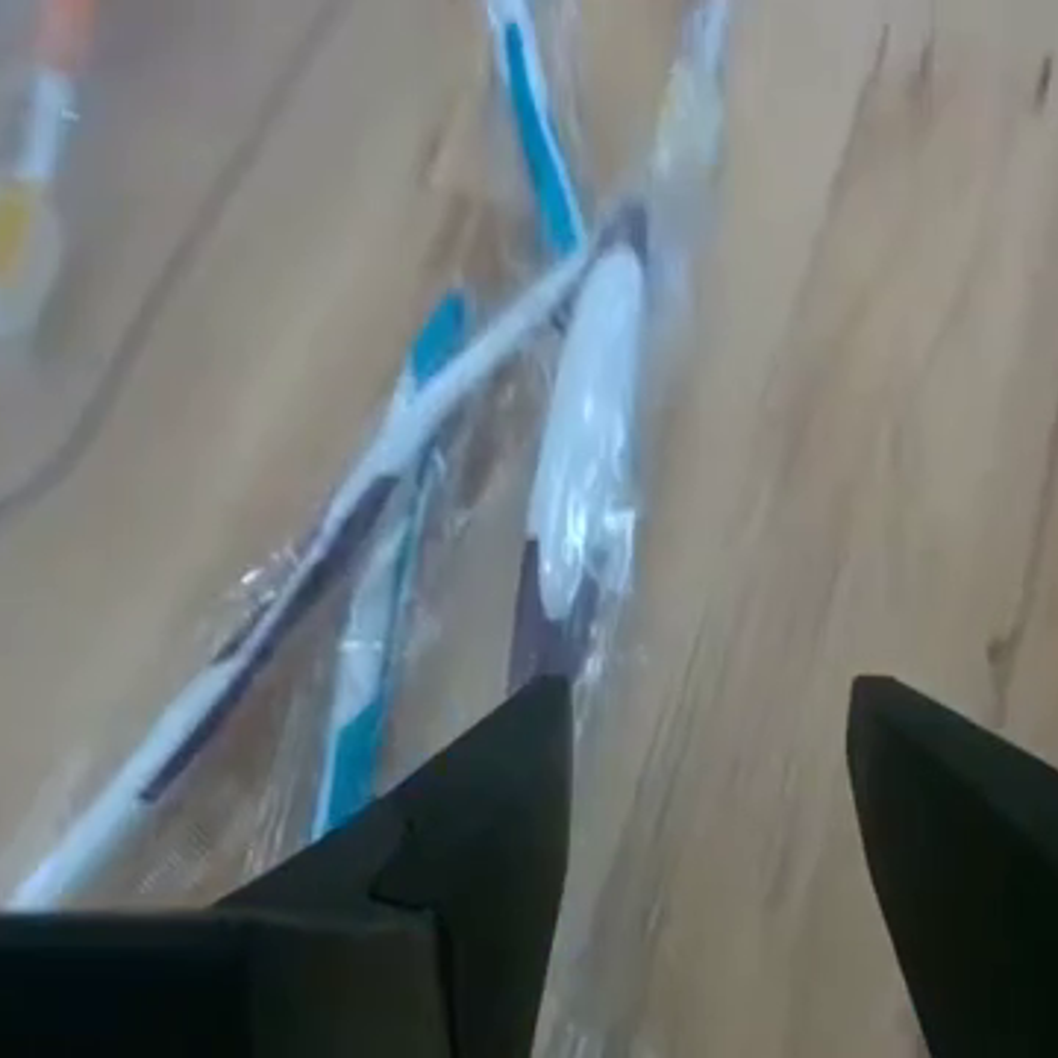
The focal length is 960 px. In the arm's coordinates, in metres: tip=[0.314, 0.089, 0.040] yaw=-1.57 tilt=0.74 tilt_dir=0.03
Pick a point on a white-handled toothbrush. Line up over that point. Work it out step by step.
White-handled toothbrush: pixel (586, 412)
Where the gripper would land: (712, 773)
Offset right in the image ≈ -0.022 m
Offset up in the image ≈ 0.066 m
Image right, in the arm's axes = (cos(yaw), sin(yaw)) = (cos(-1.57), sin(-1.57)) = (0.001, -1.000)
Image up, in the arm's axes = (-sin(yaw), cos(yaw)) = (1.000, 0.001)
Move = offset right × image right + offset up × image up = -0.022 × (0.001, -1.000) + 0.066 × (1.000, 0.001) = (0.066, 0.022) m
Target = tip + move = (0.314, 0.089) + (0.066, 0.022) = (0.380, 0.111) m
Length of the move = √(0.066² + 0.022²) = 0.070 m
Lined up before moving (within 0.02 m)? 0.070 ≥ 0.02, so no
